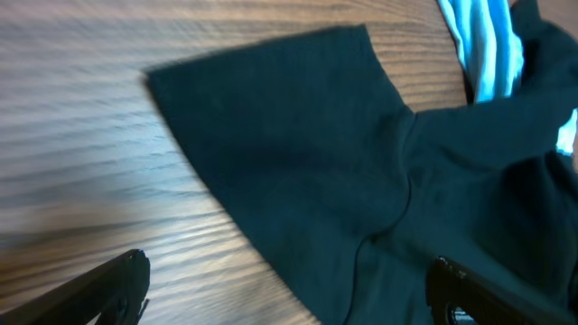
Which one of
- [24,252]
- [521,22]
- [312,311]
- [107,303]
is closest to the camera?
[107,303]

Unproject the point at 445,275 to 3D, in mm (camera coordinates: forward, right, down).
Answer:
(85, 45, 33)

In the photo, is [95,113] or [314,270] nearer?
[95,113]

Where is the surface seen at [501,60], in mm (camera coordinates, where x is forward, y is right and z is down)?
(299, 218, -105)

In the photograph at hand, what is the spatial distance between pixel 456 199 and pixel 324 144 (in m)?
0.150

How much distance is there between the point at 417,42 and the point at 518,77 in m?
0.133

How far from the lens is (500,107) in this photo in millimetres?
264

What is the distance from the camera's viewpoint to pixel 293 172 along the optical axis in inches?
7.05

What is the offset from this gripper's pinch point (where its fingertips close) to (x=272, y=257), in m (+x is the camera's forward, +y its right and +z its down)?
(0.070, -0.009, 0.020)

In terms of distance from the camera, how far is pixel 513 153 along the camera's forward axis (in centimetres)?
26.0

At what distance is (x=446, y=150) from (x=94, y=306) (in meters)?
0.256

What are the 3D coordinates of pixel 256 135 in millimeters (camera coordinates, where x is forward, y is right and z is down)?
(170, -19, -16)

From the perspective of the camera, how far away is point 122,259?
0.083 metres

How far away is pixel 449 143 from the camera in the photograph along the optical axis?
0.247m

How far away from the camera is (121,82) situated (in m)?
0.137

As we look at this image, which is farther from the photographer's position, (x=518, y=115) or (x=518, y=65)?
(x=518, y=65)

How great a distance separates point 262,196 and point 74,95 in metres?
0.101

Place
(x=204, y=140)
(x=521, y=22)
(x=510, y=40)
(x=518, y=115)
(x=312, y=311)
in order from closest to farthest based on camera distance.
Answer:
(x=204, y=140) < (x=312, y=311) < (x=518, y=115) < (x=510, y=40) < (x=521, y=22)

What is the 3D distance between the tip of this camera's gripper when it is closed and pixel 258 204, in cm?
7.2

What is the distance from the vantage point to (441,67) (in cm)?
28.7

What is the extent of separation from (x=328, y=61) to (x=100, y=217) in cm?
16.5

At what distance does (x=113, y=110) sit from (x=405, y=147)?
0.196 metres

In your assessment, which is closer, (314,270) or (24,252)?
(24,252)

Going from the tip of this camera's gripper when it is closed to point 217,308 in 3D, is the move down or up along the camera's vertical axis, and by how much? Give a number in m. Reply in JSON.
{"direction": "down", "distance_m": 0.039}

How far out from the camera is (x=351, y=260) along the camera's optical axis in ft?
0.634

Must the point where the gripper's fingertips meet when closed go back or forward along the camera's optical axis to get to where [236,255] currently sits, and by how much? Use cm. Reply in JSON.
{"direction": "forward", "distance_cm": 6.0}

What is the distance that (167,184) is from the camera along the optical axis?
14.2 cm
